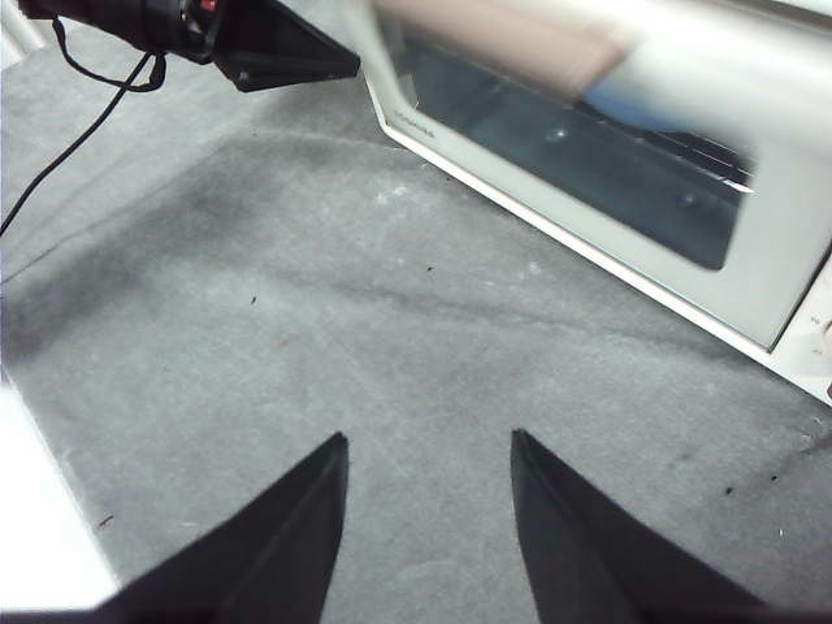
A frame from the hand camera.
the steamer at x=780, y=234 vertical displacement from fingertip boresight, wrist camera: 1.6 centimeters up
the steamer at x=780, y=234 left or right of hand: right
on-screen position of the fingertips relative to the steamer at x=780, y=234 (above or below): below
